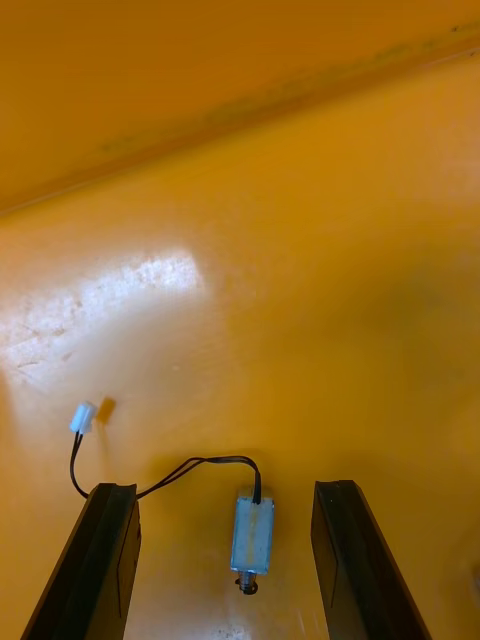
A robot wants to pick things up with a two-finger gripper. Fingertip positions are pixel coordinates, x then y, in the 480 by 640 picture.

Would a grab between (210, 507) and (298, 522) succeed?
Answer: Yes

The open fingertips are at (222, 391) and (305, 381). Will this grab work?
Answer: No

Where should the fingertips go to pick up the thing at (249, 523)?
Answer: [[196, 510], [307, 520]]

